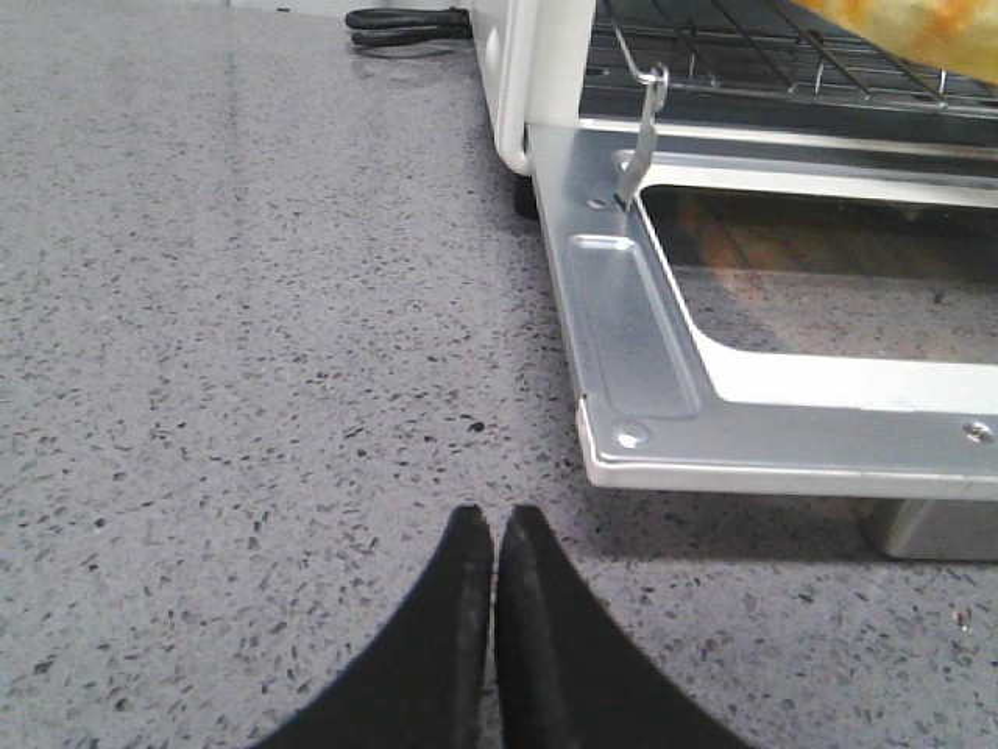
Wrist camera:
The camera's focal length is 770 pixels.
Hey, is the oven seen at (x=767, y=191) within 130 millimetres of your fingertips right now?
no

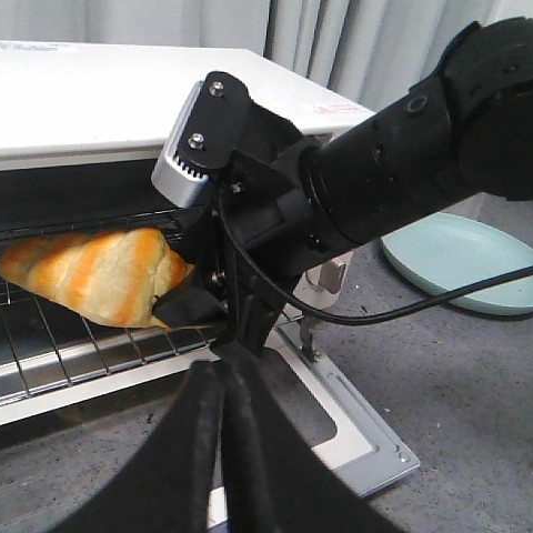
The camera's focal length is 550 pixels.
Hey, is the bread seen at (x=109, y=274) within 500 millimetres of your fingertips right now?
yes

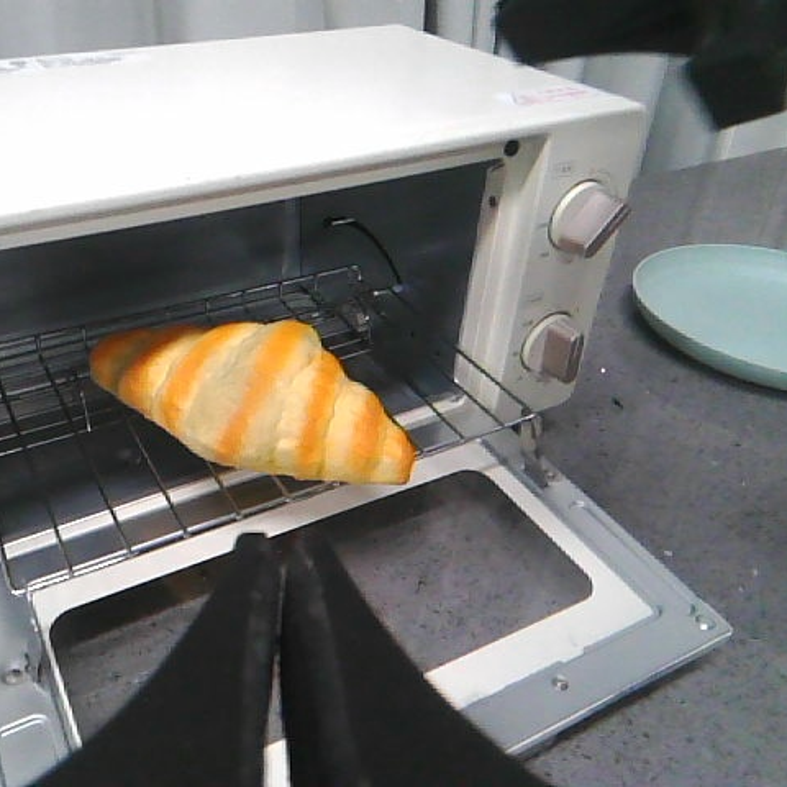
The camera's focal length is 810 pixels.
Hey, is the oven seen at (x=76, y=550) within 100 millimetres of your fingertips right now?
no

